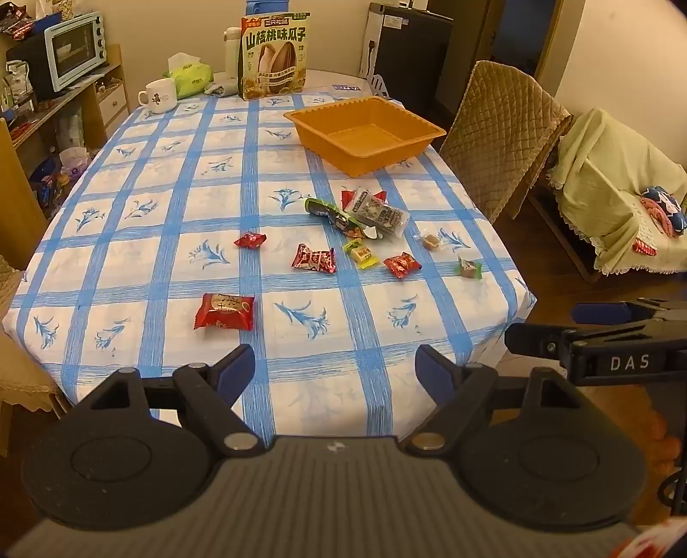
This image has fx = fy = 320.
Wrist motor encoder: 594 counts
The bottle located at <232, 51> or the blue-checked tablecloth located at <171, 206>, which one's closer? blue-checked tablecloth
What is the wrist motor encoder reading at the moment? The wrist motor encoder reads 594 counts.
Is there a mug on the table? Yes, there is.
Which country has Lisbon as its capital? Portugal
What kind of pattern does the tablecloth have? It has blue crisscrossing stripes on white with small blue plant-like sprigs.
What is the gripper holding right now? Nothing, it's empty.
